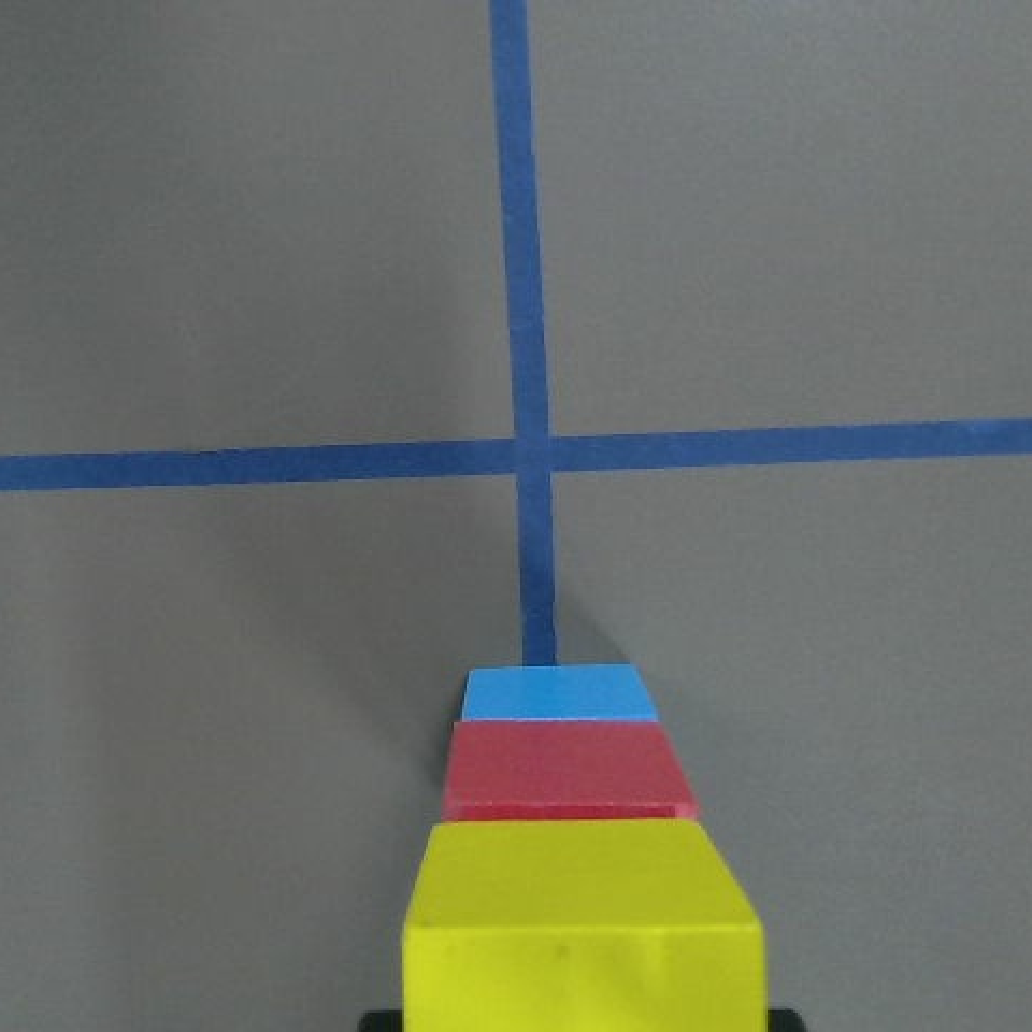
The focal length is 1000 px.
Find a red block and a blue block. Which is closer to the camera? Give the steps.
Red block: pixel (512, 768), depth: about 21.5 cm
Blue block: pixel (506, 693), depth: about 26.5 cm
Compare the depths: 21.5 < 26.5
Answer: red block
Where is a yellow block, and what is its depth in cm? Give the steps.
Position in the image: (545, 925)
Opposite edges: (405, 925), (760, 925)
Apparent size = 760 - 405 = 355 px
Physical size: about 5.2 cm
Distance = focal length * physical size / apparent size = 1000 * 5.2 / 355 = 14.6 cm
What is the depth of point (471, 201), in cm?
27.6
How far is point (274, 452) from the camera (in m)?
0.285
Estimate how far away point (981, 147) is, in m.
0.273
